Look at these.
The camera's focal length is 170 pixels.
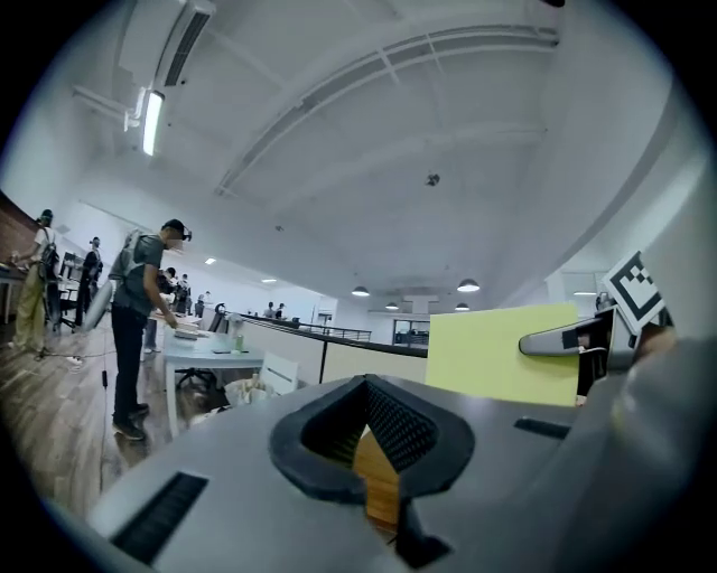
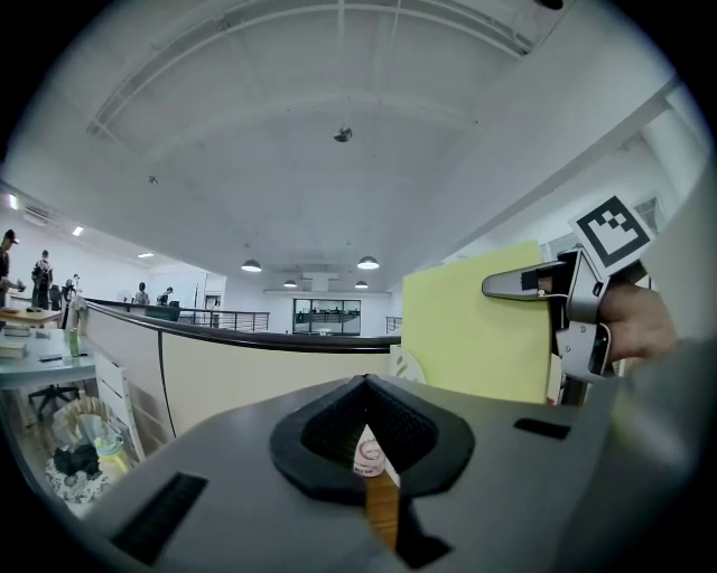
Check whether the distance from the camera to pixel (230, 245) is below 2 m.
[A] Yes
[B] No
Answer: [B]
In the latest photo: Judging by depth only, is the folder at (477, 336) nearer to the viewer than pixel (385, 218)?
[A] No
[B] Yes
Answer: [B]
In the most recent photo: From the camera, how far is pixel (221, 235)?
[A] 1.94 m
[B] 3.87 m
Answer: [B]
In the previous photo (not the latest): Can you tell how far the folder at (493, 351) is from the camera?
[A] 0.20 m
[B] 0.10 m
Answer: [A]
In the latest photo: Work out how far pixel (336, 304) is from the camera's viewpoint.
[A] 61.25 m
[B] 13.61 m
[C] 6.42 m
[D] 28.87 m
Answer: [C]
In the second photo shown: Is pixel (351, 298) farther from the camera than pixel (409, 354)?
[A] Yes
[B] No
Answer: [A]
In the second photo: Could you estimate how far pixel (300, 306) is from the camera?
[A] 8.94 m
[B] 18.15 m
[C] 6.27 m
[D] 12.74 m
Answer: [C]
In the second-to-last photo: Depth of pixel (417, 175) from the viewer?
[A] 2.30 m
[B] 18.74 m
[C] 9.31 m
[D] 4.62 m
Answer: [A]
